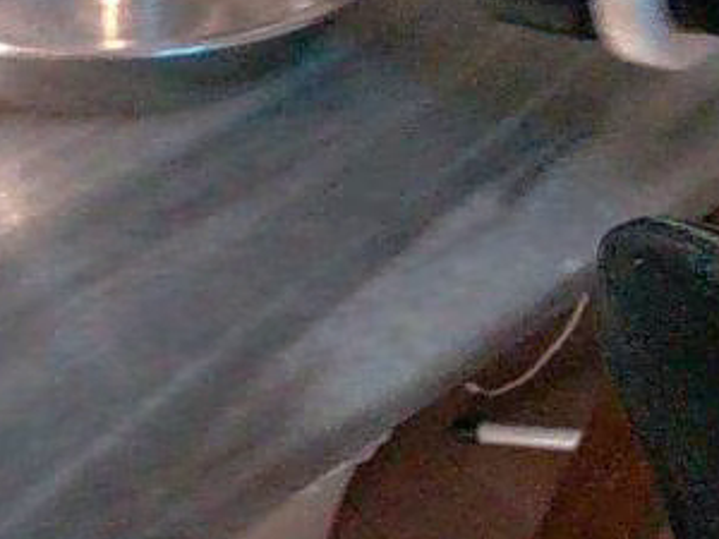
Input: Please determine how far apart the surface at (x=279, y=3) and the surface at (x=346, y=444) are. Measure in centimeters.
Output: approx. 15.4 cm
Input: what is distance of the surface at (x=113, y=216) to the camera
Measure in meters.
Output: approx. 0.209 m
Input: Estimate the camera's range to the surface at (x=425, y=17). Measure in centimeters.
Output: approx. 28.9 cm
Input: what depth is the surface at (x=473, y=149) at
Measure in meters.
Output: approx. 0.246 m
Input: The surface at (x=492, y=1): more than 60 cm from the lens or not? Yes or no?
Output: no
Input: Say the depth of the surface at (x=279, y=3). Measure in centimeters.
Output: approx. 28.7 cm
